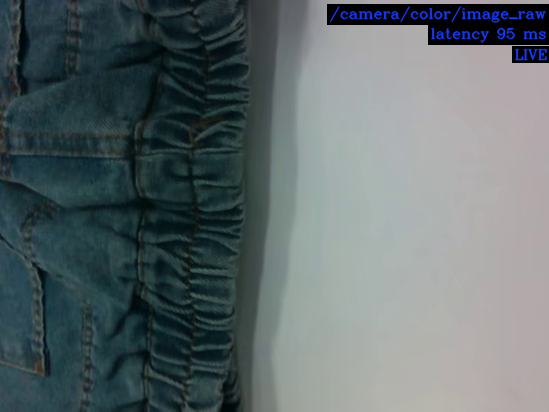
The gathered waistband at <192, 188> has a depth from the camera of 8 inches.
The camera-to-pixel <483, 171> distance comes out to 6 inches.
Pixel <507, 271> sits 6 inches from the camera.
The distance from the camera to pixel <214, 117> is 8 inches.
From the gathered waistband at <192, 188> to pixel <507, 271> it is 5 inches.
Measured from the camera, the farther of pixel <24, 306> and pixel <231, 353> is pixel <24, 306>.
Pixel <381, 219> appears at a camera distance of 7 inches.
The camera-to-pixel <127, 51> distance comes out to 9 inches.
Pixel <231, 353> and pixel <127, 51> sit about 5 inches from each other.
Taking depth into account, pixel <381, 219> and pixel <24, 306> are 8 inches apart.
